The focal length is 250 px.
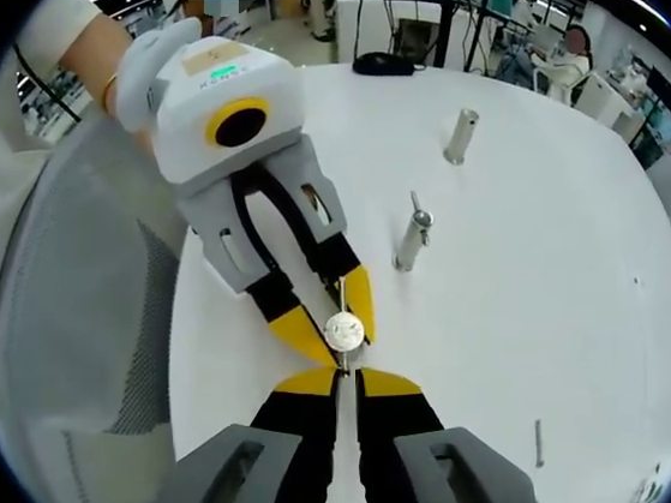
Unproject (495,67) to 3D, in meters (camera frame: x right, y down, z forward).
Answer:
(1.292, -1.518, 1.361)

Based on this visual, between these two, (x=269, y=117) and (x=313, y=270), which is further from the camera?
(x=313, y=270)

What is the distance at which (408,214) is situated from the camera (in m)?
0.223

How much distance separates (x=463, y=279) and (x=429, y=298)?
3.7 cm

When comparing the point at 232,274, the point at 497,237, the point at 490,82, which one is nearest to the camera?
the point at 232,274

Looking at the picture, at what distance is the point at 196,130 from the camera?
2.90 inches

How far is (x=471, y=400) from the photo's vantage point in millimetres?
148

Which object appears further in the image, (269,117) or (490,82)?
(490,82)

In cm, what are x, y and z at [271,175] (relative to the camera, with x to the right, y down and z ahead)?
(-3.4, -4.1, 13.1)

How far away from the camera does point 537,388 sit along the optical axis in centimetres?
14.2

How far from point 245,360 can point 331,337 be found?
94 mm

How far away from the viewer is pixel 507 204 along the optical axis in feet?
0.744

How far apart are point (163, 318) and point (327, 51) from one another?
9.953ft

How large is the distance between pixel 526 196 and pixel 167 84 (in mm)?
331

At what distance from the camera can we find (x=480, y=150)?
10.45 inches

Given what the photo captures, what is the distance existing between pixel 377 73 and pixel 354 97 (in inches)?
3.71

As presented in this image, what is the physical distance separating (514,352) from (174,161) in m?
0.253

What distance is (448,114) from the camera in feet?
0.988

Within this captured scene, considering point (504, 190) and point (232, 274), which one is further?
point (504, 190)

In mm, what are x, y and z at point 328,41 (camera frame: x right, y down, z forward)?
(-103, -2665, 2416)

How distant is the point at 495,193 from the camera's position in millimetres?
233

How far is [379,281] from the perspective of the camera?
0.195 metres

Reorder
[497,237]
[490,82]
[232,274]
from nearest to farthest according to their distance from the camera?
[232,274], [497,237], [490,82]
